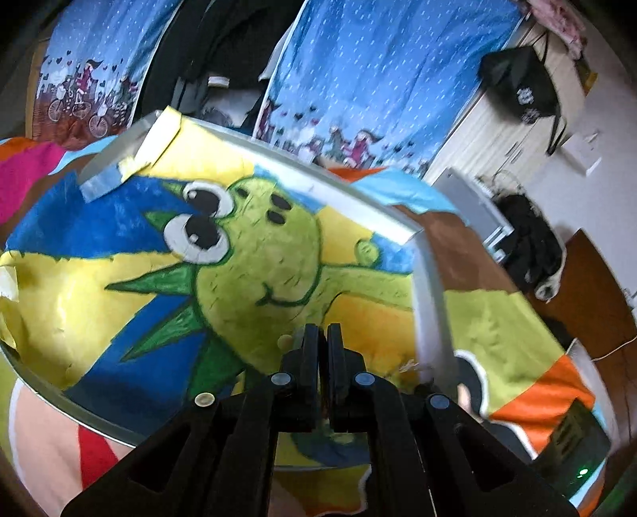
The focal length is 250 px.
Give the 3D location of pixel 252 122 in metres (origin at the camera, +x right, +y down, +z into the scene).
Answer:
(-0.273, -0.585, 0.833)

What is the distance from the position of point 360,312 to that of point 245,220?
0.131 m

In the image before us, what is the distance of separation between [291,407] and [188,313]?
0.107 meters

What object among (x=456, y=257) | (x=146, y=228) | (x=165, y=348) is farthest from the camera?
(x=456, y=257)

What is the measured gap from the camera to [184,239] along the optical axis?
0.535ft

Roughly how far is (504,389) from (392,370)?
0.271 m

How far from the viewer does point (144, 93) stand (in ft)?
1.563

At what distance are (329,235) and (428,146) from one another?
0.738m

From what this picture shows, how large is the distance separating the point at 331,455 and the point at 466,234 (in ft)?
1.496

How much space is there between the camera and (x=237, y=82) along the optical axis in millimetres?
650

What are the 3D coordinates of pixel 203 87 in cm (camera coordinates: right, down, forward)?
(-39.8, -61.6, 59.2)

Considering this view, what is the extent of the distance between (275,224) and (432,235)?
278 mm

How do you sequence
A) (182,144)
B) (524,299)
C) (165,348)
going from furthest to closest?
(524,299)
(182,144)
(165,348)

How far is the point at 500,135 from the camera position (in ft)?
2.426

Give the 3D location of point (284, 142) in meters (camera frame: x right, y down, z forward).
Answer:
(-0.118, -0.410, 0.722)

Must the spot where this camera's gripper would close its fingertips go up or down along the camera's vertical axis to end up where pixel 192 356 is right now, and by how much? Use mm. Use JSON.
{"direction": "down", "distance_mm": 20}

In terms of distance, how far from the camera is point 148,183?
0.165 meters

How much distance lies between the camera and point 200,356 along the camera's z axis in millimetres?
131

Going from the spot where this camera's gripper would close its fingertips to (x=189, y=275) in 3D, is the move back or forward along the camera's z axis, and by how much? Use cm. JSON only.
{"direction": "forward", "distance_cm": 2.3}

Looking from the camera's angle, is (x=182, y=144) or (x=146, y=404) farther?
(x=182, y=144)

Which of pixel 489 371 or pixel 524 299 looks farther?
pixel 524 299

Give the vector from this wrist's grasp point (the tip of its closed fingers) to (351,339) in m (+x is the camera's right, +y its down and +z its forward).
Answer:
(0.027, 0.025, 0.067)

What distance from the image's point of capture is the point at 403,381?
0.662ft

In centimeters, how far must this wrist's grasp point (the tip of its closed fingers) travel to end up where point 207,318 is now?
7.5

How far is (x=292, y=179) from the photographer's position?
244mm

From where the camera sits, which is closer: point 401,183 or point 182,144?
point 182,144

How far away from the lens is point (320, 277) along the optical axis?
21.3 cm
